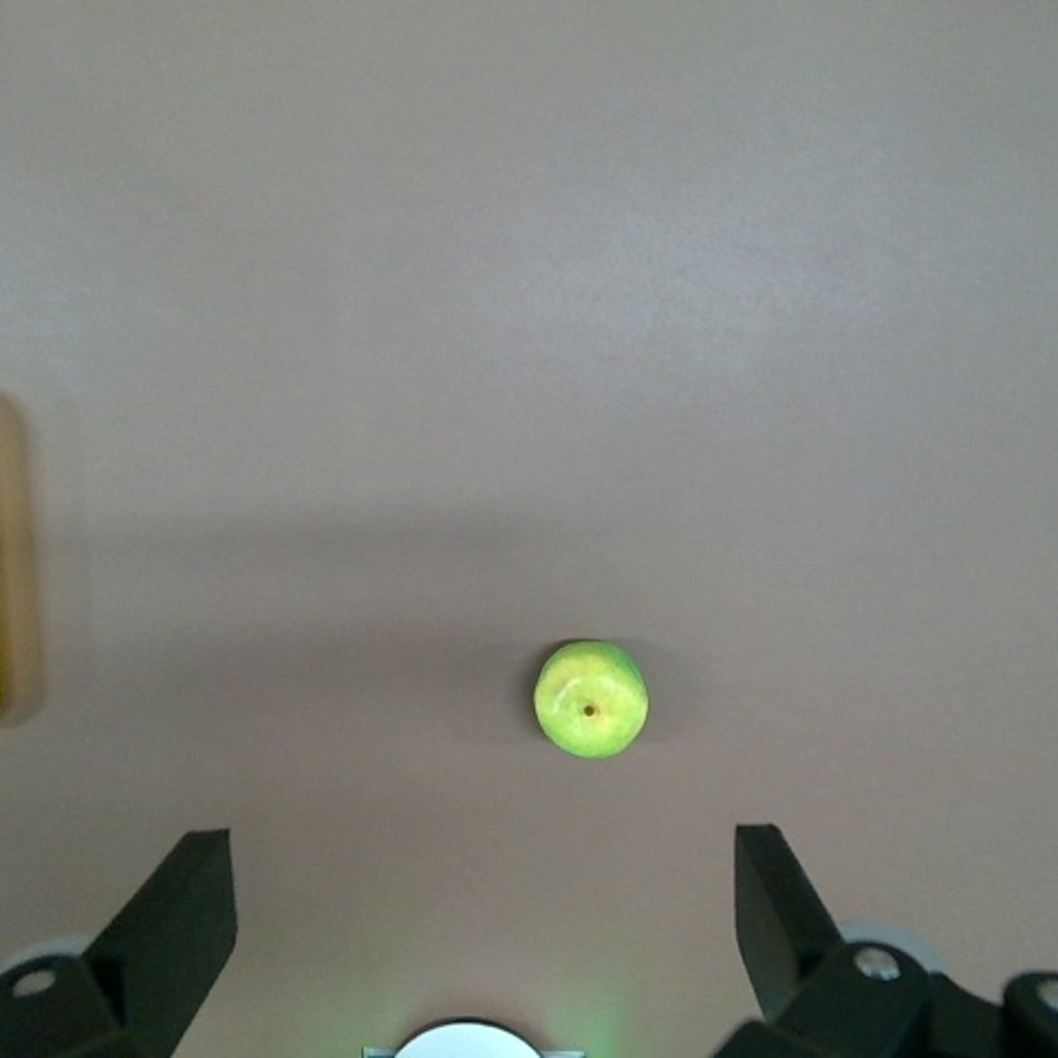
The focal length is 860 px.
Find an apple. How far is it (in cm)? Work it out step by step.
Position in the image: (591, 695)
Endpoints: (590, 642), (590, 757)
Size in pixels = 757 - 642 = 115 px
Physical size: about 7.9 cm
Depth = focal length * physical size / size in pixels = 860 * 7.9 / 115 = 59.1 cm
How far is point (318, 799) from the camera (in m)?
0.676
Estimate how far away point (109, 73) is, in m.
0.580
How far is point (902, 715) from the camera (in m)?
0.653
